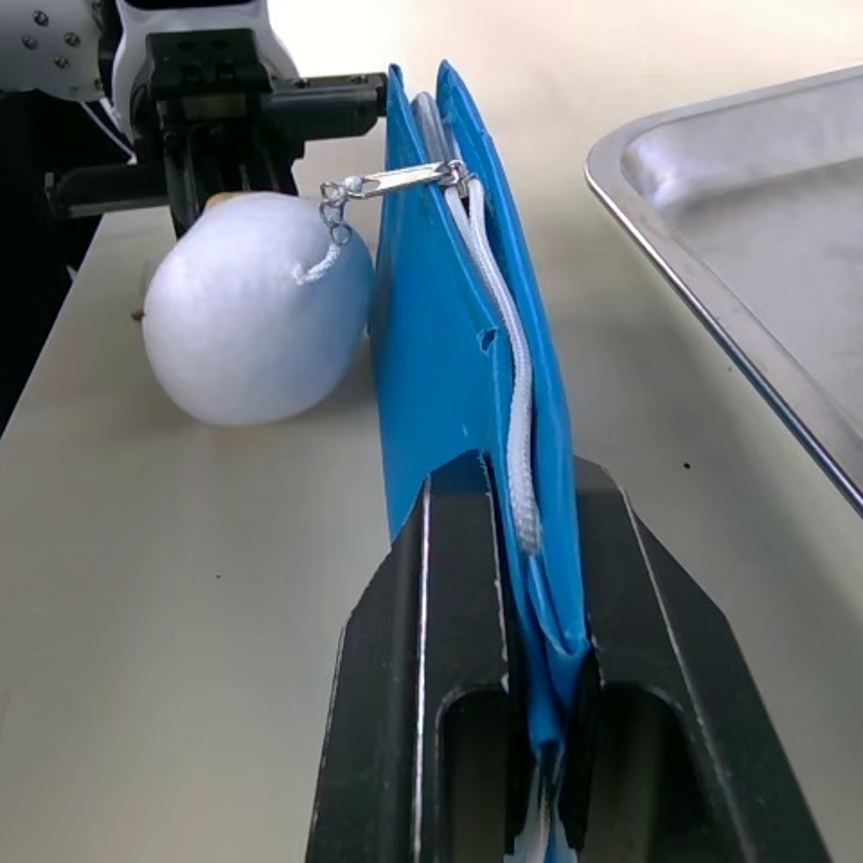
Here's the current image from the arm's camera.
Q1. If the wrist turned the camera toward the white egg-shaped toy, would it be turning left or right?
A1. Left.

Q2. Would the white egg-shaped toy be in the half of this photo touching the neighbouring image if the neighbour went on the right?
A2. No.

